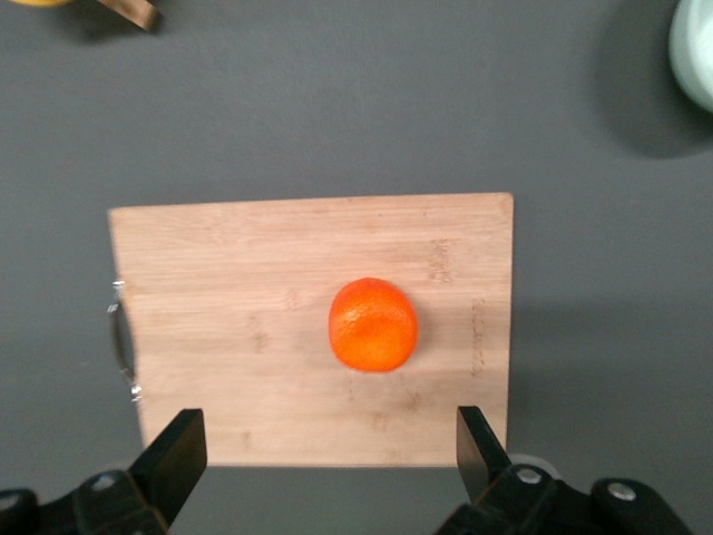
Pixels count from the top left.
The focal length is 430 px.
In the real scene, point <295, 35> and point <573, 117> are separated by 227 millimeters, point to point.
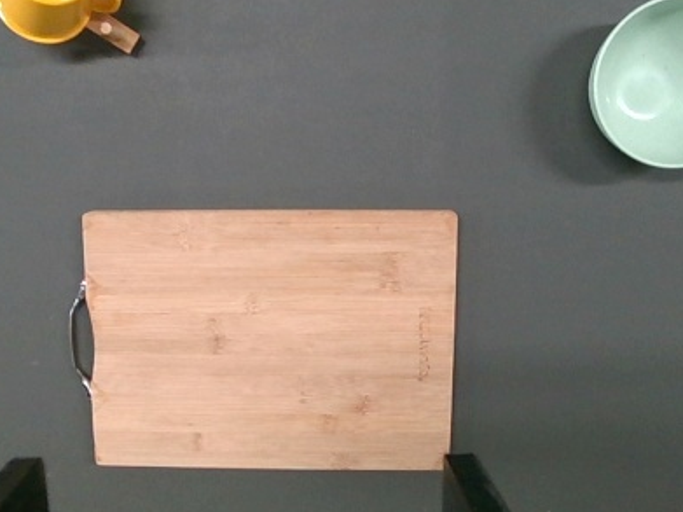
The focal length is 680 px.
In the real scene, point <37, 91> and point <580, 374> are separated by 553 millimeters, point to point.
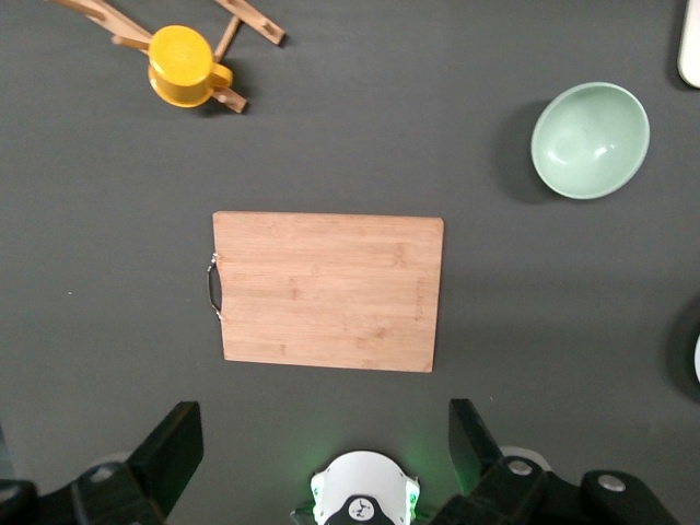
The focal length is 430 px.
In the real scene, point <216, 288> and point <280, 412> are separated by 238 millimeters, point to point.
